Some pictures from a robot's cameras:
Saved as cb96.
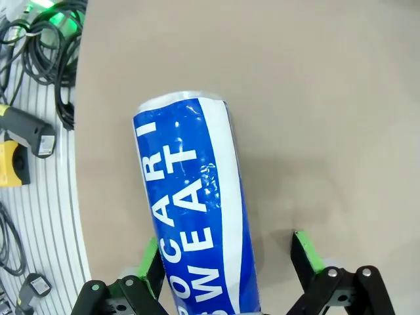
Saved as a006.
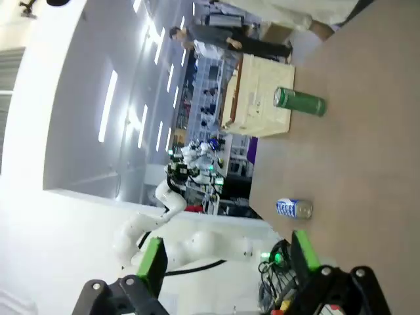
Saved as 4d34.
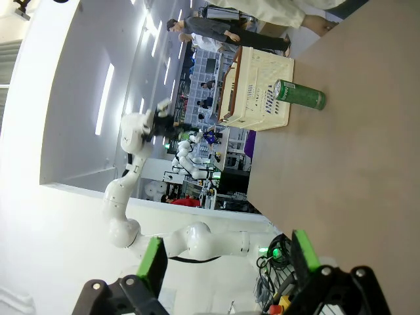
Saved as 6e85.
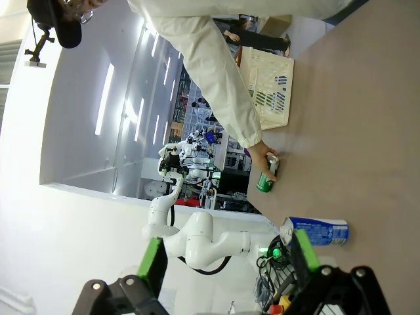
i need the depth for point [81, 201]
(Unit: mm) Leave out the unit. 1115
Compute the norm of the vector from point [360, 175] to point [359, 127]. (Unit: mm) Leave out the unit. 96
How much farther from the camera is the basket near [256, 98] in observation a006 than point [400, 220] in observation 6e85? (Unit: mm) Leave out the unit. 436
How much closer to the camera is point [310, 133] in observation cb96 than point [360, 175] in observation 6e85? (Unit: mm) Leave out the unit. 254
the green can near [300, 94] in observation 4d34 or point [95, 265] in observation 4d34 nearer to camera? green can near [300, 94] in observation 4d34
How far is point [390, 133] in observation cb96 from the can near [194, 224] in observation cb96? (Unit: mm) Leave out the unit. 133
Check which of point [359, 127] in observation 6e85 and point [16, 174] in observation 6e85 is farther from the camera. point [16, 174] in observation 6e85
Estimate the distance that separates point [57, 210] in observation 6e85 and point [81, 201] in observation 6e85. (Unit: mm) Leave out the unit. 168
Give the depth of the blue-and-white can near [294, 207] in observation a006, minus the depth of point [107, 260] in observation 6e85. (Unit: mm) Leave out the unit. -556
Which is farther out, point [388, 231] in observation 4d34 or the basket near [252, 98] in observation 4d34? basket near [252, 98] in observation 4d34
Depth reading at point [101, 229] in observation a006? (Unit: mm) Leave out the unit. 1088
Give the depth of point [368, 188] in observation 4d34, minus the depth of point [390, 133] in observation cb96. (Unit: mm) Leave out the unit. 249
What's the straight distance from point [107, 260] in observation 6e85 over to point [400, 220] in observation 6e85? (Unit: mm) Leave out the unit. 1217
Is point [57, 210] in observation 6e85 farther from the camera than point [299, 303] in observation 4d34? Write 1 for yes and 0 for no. 1
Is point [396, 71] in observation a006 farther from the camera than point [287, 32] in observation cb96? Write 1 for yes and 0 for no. 1
